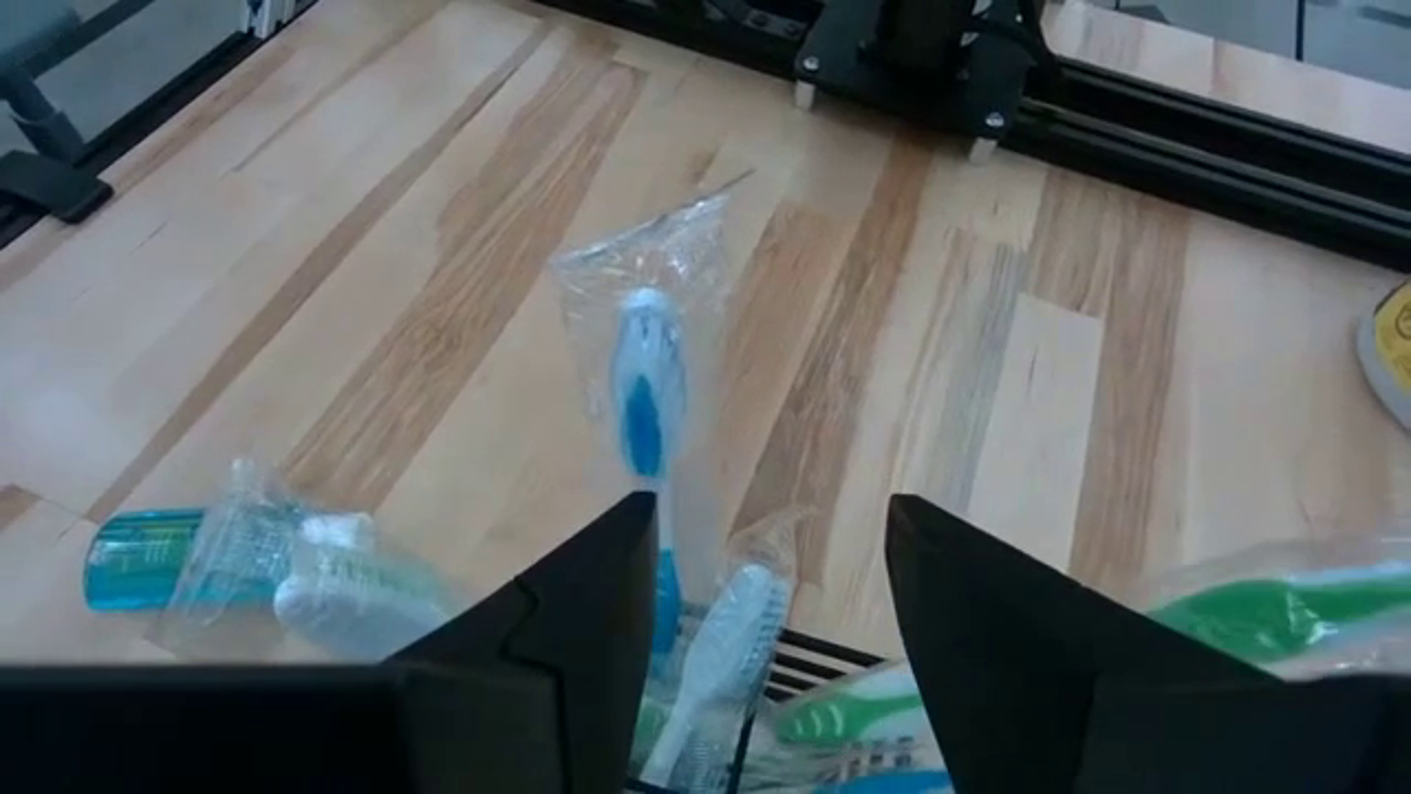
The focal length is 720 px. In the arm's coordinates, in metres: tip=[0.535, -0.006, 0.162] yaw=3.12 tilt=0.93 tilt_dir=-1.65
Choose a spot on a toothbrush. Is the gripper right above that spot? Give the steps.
Toothbrush: pixel (733, 647)
Spot straight below the gripper: (736, 616)
Gap right in the picture ≈ 0.000 m
Gap up in the picture ≈ -0.005 m
Picture right, in the arm's axes = (cos(yaw), sin(yaw)) = (cos(3.12), sin(3.12)) = (-1.000, 0.022)
Picture up, in the arm's axes = (-sin(yaw), cos(yaw)) = (-0.022, -1.000)
Move = gap right × picture right + gap up × picture up = 0.000 × (-1.000, 0.022) + (-0.005) × (-0.022, -1.000) = (0.000, 0.005) m
New position = tip + move = (0.535, -0.006) + (0.000, 0.005) = (0.535, -0.001) m
Distance to move = √(0.000² + 0.005²) = 0.005 m
Lined up (within 0.02 m)? 0.005 < 0.02, so yes
